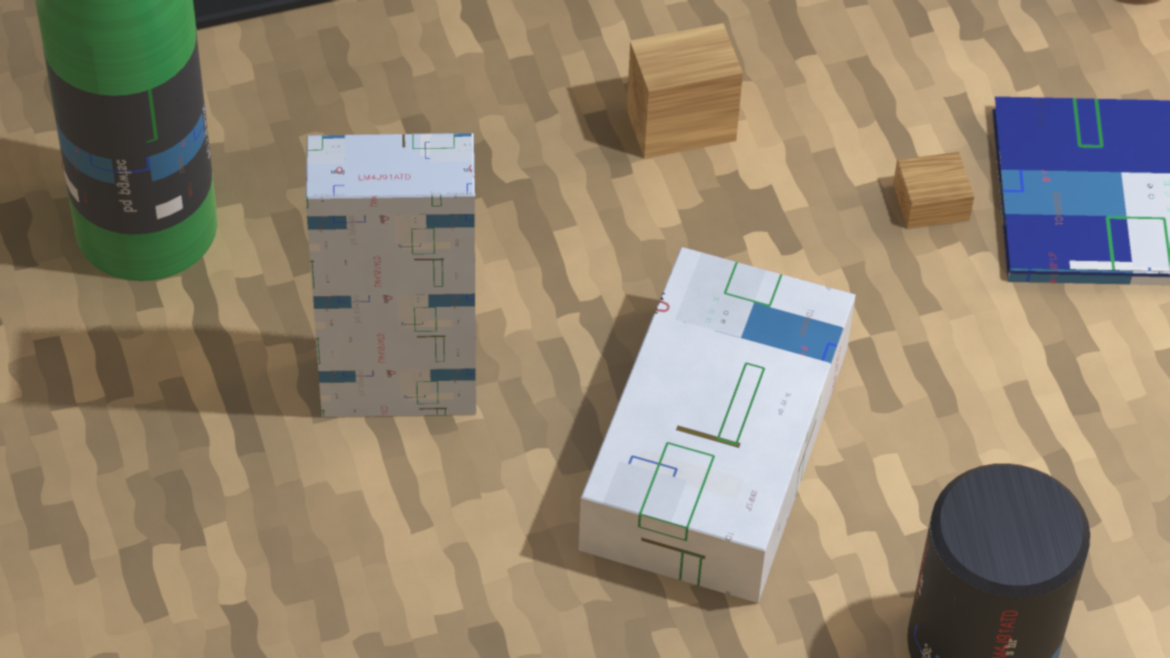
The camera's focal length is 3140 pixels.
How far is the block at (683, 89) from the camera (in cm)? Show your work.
Real span ≈ 6.6 cm
Edge pixels: (673, 33), (695, 148)
Span in the image = √((695 − 673)² + (148 − 33)²) = 117 px
Depth = focal length × real span ÷ span in the image = 3140 × 6.6 ÷ 117 = 177.1 cm
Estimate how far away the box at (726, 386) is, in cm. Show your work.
Real span ≈ 17.1 cm
Edge pixels: (661, 574), (767, 270)
Span in the image = √((767 − 661)² + (574 − 270)²) = 322 px
Depth = focal length × real span ÷ span in the image = 3140 × 17.1 ÷ 322 = 166.8 cm
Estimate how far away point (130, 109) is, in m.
1.546
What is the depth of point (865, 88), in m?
1.750
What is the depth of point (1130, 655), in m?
1.535
